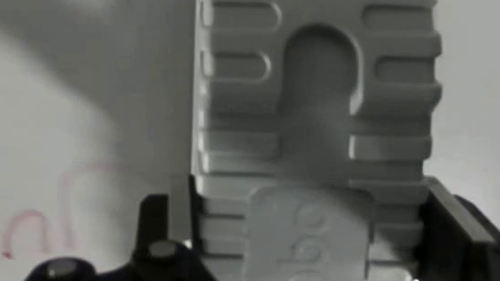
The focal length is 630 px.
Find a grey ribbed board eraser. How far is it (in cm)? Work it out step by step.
Pixel: (317, 90)
Endpoints: (192, 153), (424, 160)
Size in pixels = √((424 - 192)² + (160 - 153)²) = 232 px
Actual size ≈ 5.4 cm
Distance = focal length · actual size / size in pixels = 630 · 5.4 / 232 = 14.7 cm
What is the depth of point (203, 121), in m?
0.147
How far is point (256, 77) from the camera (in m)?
0.144
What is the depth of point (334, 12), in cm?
14.3
